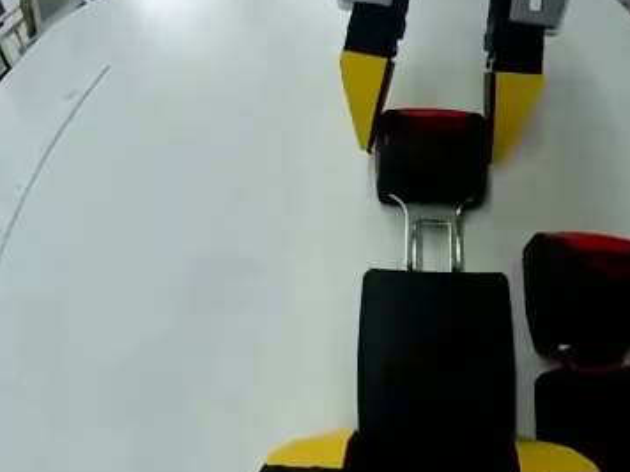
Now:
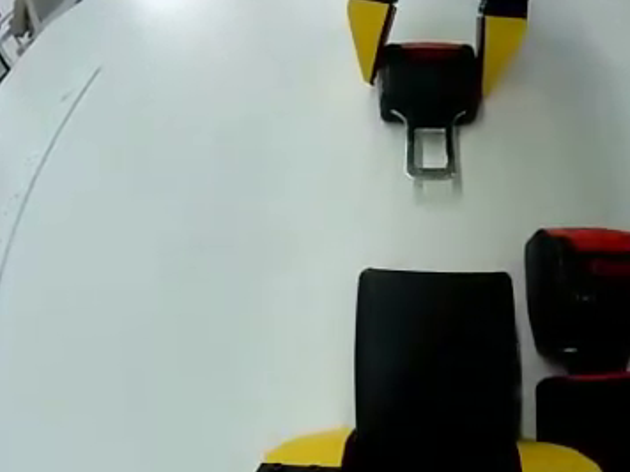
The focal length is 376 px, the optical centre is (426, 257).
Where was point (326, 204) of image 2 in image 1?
[327, 210]
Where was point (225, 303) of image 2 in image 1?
[225, 304]
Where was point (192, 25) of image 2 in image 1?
[194, 37]
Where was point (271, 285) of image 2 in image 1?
[272, 287]
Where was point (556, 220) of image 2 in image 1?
[554, 228]
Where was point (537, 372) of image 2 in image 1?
[534, 369]
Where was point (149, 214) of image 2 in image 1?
[150, 217]
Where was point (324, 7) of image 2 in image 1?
[323, 29]
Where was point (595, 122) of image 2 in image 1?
[585, 137]
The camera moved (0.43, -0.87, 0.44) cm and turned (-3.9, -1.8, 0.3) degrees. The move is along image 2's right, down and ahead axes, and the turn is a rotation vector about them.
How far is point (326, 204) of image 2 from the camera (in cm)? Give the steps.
Same point in image 1: (327, 210)
Lens distortion: small
Corrected for the turn = (327, 210) rotated by (3.9, 1.8, -0.3) degrees = (338, 185)
Disparity in y = 185 − 204 = -19 px
Pixels from centre = 185 − 257 = -72 px
Depth = (focal length × move down − pixels from centre × move ahead) / disparity = (376 × (-0.87) − (-72) × 0.44) / (-19) = (-327.12 − (-31.68)) / (-19) = -295.44 / (-19) = 15.5 cm
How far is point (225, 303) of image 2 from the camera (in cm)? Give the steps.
Same point in image 1: (225, 304)
Lens distortion: too large to triangulate
Depth ≈ 14.4 cm
